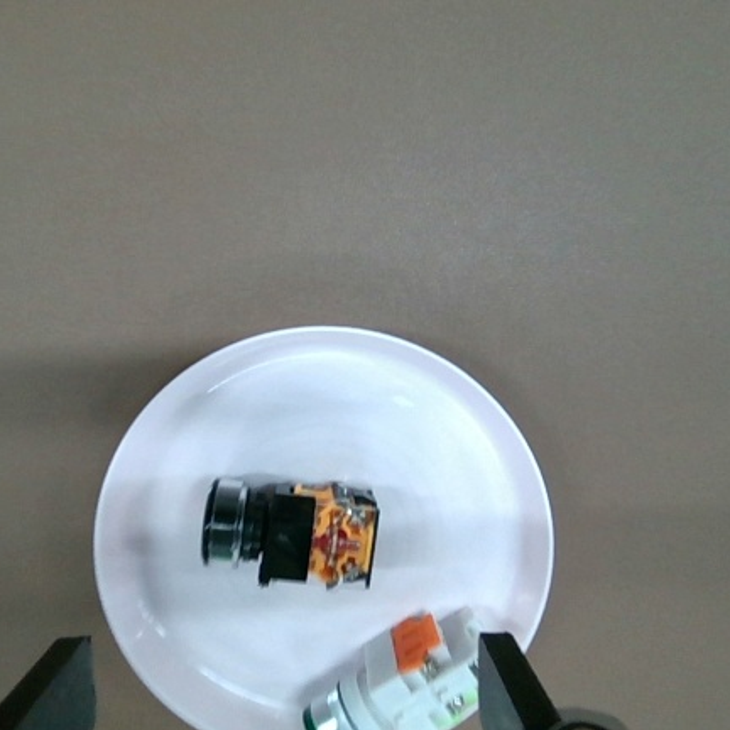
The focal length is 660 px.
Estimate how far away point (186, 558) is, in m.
0.278
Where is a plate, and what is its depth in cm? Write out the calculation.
Pixel: (308, 404)
Endpoints: (120, 644), (509, 419)
Span in pixels = √((509 - 120)² + (644 - 419)²) = 449 px
Actual span ≈ 18.5 cm
Distance from the camera = focal length · actual span / span in pixels = 660 · 18.5 / 449 = 27.2 cm
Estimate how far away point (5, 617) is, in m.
0.285
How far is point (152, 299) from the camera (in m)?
0.264
